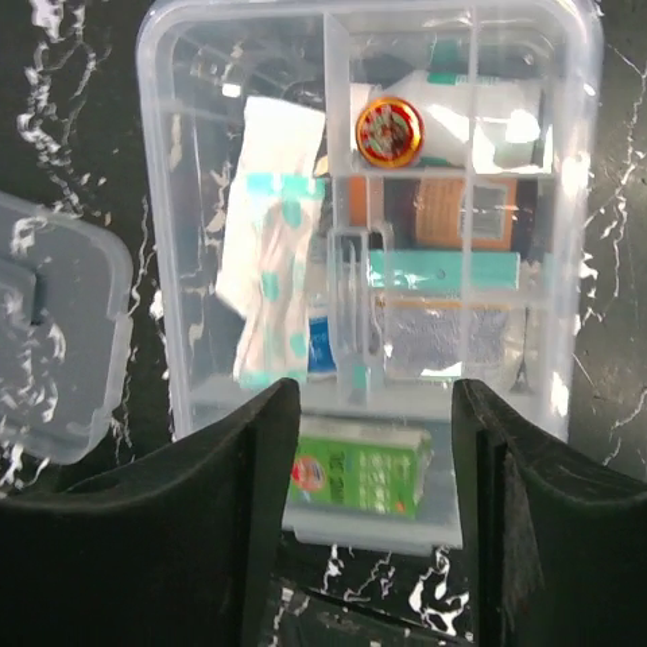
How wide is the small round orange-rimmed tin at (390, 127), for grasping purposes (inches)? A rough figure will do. approximately 1 in
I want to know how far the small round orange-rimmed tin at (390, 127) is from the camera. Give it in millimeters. approximately 195 mm
